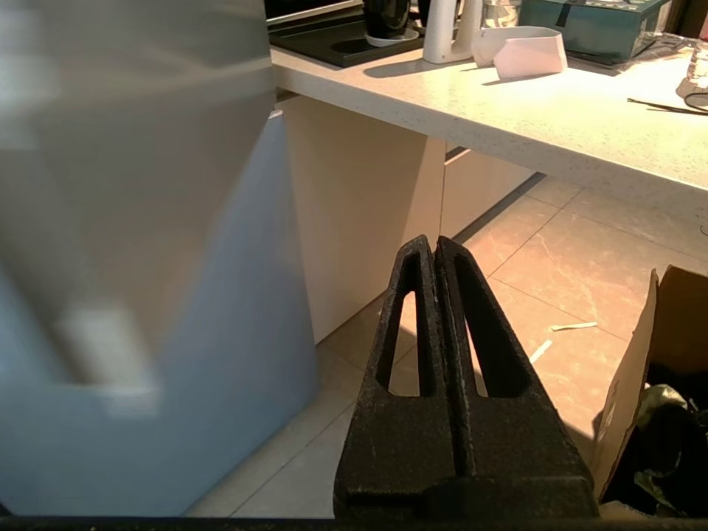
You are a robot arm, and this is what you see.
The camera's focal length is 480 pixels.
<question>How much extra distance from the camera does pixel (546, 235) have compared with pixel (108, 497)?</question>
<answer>0.824m</answer>
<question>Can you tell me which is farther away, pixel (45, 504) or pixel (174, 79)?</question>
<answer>pixel (45, 504)</answer>
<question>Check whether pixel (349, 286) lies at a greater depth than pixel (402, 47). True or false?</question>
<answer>true</answer>
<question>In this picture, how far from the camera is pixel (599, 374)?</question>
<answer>1.239m</answer>
